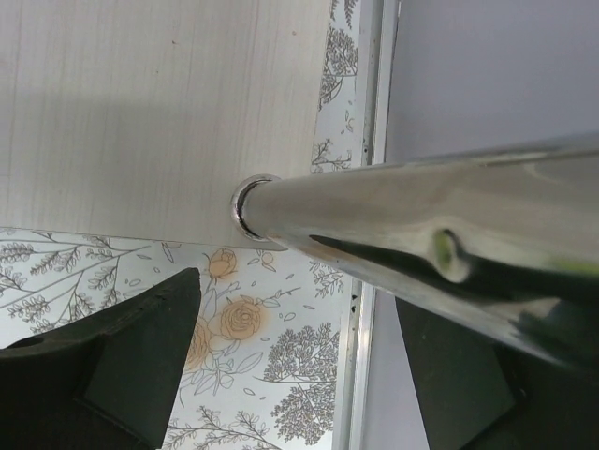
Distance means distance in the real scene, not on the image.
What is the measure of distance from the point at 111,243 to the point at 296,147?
0.123 meters

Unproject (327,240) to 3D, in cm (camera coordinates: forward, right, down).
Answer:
(9.5, 0.7, 0.3)

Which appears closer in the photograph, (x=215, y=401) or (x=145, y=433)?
(x=145, y=433)

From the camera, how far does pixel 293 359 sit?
0.256 meters

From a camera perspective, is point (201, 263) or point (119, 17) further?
point (201, 263)

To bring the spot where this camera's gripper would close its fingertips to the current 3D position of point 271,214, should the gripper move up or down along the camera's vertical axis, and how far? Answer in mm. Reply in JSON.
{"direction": "up", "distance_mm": 24}

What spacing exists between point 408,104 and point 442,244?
0.244 metres

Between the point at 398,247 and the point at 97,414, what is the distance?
0.229ft

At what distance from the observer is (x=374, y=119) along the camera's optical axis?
0.894 ft

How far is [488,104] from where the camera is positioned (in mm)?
209

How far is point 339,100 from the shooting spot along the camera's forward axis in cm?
25.2

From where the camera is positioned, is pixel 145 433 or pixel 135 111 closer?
pixel 145 433

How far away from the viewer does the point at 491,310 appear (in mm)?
56

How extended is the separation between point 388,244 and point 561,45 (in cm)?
16.9

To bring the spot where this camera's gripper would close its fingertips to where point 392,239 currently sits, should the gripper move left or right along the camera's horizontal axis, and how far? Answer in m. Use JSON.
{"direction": "right", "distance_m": 0.019}

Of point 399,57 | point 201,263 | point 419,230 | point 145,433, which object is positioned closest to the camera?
point 419,230

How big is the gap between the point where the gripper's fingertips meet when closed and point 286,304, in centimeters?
10.7

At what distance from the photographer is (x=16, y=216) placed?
0.456ft

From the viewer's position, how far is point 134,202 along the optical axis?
0.152 metres

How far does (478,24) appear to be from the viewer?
0.216 metres

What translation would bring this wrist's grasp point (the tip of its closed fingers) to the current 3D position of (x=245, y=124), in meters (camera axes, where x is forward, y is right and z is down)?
(0.014, -0.023, -0.066)

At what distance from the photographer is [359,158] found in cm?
26.5

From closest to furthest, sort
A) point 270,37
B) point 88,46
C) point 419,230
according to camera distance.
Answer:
point 419,230 → point 88,46 → point 270,37

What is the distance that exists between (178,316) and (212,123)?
0.084 m

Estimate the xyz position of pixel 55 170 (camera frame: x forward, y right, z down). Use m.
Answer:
(0.142, -0.096, -0.023)

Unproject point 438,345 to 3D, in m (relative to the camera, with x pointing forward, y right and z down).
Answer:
(0.102, 0.039, 0.032)

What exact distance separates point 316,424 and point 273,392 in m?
0.045
